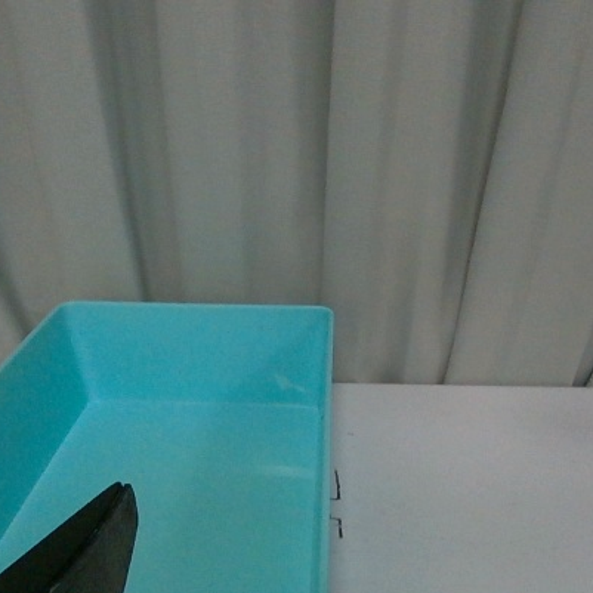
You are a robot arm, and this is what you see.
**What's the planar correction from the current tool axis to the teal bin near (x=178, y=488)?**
left: 113 mm, then down: 247 mm

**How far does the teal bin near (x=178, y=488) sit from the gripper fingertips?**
385 mm

